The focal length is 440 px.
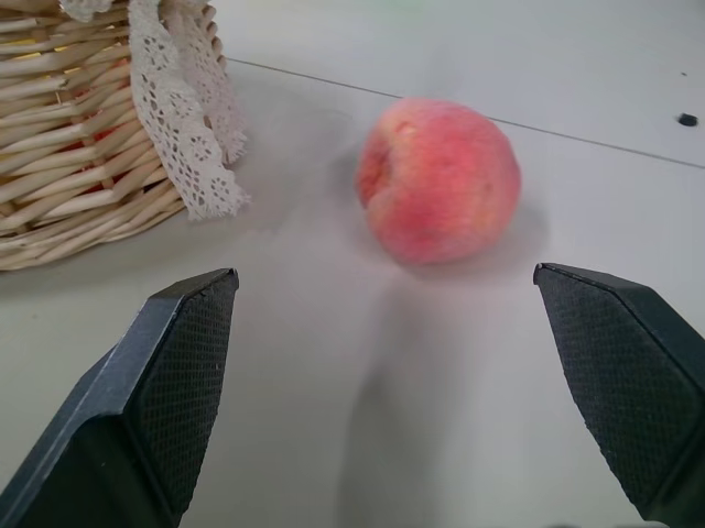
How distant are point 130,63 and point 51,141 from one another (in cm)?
4.1

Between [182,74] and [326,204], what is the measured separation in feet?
0.273

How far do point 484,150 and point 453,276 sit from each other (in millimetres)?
53

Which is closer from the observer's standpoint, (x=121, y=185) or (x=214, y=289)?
(x=214, y=289)

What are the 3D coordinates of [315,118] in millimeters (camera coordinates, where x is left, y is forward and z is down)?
(19, 264, -89)

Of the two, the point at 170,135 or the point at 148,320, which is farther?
the point at 170,135

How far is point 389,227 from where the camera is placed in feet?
0.535

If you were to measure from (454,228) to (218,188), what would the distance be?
0.100 meters

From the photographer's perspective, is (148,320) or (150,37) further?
(150,37)

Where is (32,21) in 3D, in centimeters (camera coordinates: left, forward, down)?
(9.7, 13.3, -7.5)

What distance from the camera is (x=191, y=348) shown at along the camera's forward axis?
0.241 ft

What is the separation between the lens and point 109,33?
15.1cm

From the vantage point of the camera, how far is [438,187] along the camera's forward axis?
5.97 inches

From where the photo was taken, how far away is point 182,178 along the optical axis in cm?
18.0

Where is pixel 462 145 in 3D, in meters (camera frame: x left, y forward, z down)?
(-0.041, 0.154, -0.042)

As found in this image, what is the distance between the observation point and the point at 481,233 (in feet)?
0.523

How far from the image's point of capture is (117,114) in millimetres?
162

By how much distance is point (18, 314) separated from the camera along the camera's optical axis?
0.574 feet

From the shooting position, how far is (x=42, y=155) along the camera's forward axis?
0.494 feet

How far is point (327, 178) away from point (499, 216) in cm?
9.6

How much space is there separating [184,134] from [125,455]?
0.466 ft
